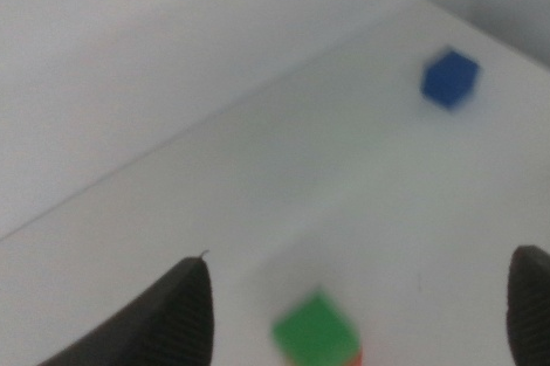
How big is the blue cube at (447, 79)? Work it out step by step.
Actual size ~ 6.5 cm
Edge pixels: (435, 102), (461, 57)
Size in pixels = sqrt((461 - 435)**2 + (102 - 57)**2) = 52 px
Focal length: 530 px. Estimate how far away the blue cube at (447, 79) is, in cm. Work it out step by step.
Distance from the camera = focal length * actual size / size in pixels = 530 * 6.5 / 52 = 66.2 cm
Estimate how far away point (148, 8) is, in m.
0.533
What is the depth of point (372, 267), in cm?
55.7
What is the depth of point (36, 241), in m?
0.580
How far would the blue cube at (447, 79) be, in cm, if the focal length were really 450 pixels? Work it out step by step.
Distance from the camera = focal length * actual size / size in pixels = 450 * 6.5 / 52 = 56.2 cm
